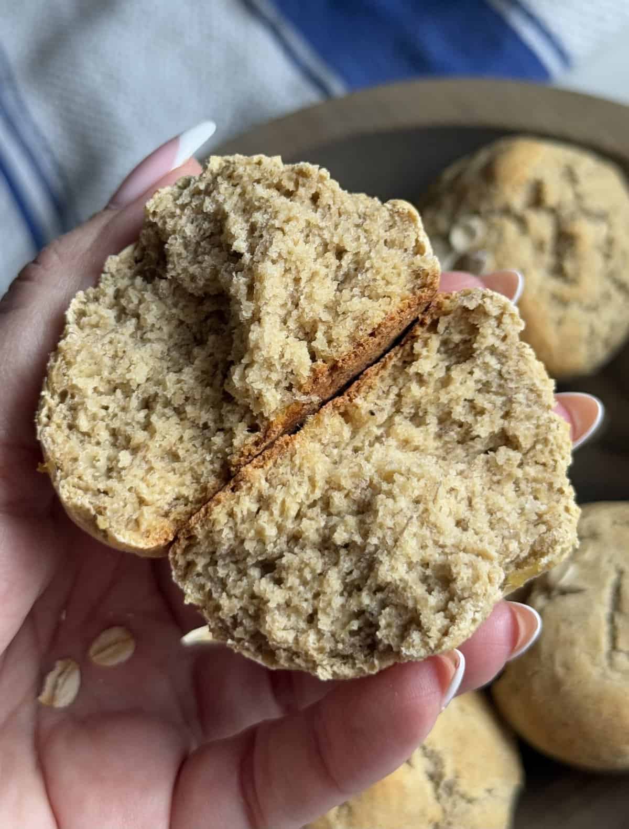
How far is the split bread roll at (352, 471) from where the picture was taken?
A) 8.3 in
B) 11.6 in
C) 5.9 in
A
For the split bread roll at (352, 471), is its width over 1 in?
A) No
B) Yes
B
